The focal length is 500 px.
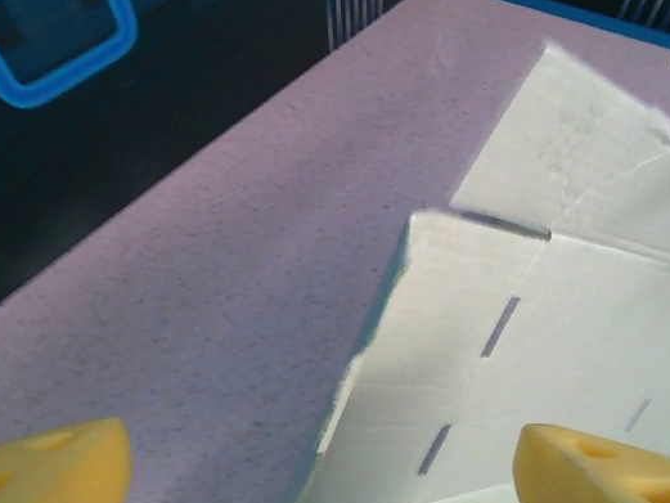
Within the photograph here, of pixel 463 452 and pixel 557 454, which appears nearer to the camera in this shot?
pixel 557 454

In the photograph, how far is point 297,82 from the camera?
0.638 meters

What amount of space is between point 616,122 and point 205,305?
37.9 centimetres

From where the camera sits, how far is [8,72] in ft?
1.213

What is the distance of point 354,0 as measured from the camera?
0.662m

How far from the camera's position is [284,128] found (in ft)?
1.919

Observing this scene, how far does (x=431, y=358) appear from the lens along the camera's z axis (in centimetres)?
13.2

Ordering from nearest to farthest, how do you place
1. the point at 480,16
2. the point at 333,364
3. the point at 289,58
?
the point at 333,364 → the point at 289,58 → the point at 480,16

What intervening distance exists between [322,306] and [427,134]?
250mm

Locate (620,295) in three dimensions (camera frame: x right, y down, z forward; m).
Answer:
(0.095, 0.015, 0.169)

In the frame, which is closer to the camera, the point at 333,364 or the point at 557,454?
the point at 557,454

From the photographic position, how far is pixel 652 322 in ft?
0.640

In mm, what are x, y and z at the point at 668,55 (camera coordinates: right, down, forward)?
(414, -243, 640)

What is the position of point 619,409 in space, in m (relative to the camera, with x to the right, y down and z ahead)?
(0.127, 0.071, 0.225)

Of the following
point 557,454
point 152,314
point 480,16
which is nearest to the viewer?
point 557,454

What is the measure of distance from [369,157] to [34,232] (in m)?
0.340

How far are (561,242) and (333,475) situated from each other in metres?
0.089

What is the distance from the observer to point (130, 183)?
50.8 cm

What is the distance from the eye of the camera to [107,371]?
40.5cm

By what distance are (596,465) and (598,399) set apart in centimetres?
15.4

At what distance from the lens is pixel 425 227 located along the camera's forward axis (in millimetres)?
107

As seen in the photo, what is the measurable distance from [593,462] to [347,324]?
13.94 inches

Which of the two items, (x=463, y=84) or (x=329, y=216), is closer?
(x=329, y=216)
